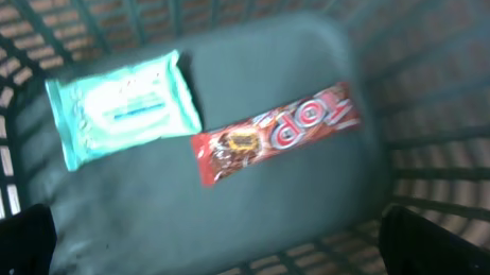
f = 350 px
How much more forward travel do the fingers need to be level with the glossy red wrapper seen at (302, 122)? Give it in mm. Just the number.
232
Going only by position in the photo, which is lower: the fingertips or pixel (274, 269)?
pixel (274, 269)
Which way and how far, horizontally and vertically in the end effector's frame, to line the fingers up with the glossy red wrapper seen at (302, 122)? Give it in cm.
right 8.9, down 9.8
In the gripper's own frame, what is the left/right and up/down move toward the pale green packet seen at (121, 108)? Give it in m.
left 0.087, down 0.074
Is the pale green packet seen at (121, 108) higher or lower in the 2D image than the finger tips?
higher
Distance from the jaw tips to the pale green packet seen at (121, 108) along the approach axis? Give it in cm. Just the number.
21.6
